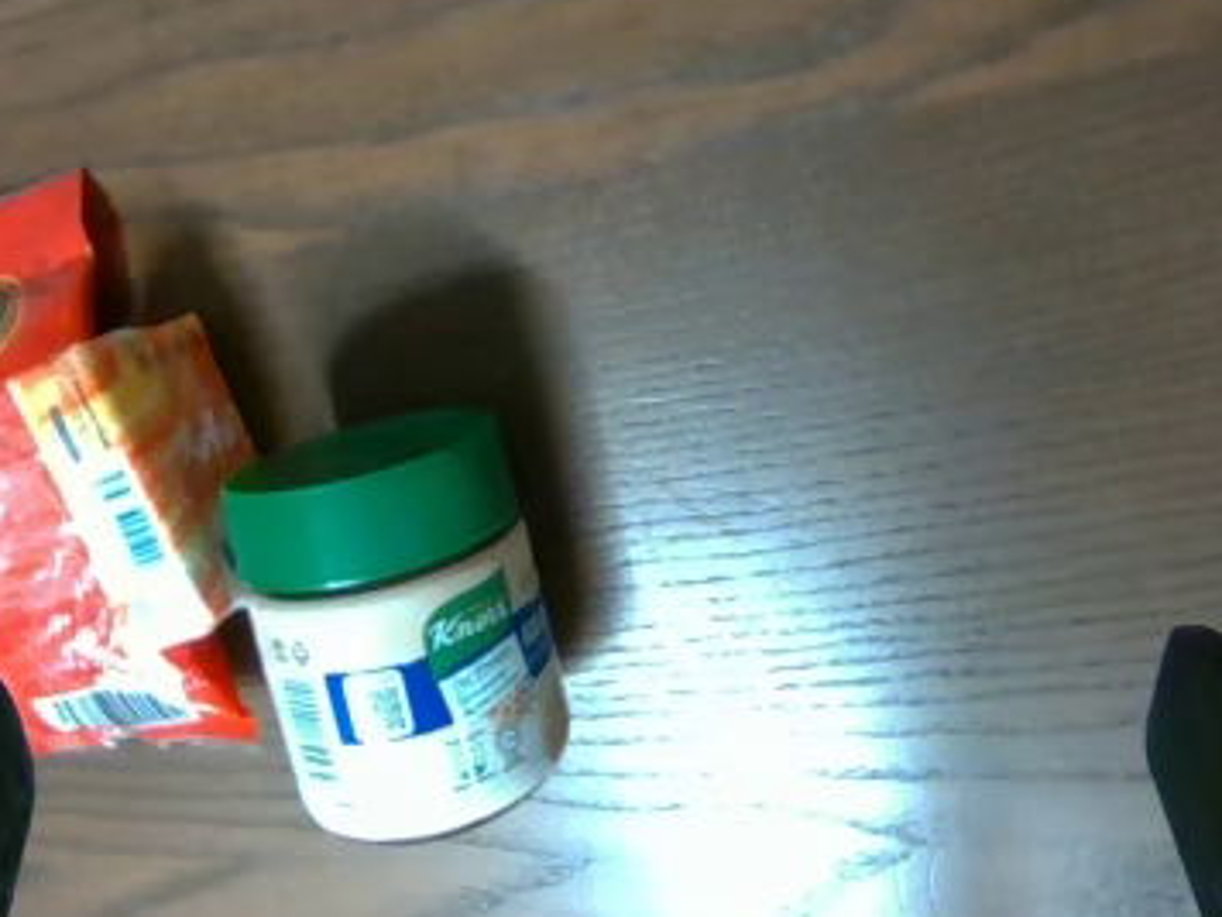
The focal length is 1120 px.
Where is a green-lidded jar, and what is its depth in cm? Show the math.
Pixel: (375, 520)
Endpoints: (267, 664), (536, 593)
Size in pixels = √((536 - 267)² + (664 - 593)²) = 278 px
Real size ≈ 6.1 cm
Distance from the camera = focal length · real size / size in pixels = 1120 · 6.1 / 278 = 24.6 cm
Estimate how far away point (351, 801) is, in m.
0.240
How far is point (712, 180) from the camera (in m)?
0.259
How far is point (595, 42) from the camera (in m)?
0.260
